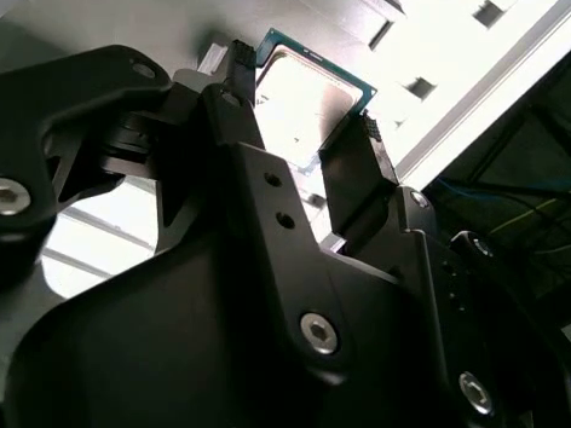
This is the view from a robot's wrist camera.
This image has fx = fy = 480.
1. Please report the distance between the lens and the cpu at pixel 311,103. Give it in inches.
6 in.
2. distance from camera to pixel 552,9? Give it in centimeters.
20 cm.
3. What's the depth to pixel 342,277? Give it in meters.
0.09 m.
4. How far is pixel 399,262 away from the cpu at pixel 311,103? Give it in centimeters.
7 cm.
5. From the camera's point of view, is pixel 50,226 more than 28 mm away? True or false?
True.
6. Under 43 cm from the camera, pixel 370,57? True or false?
True.
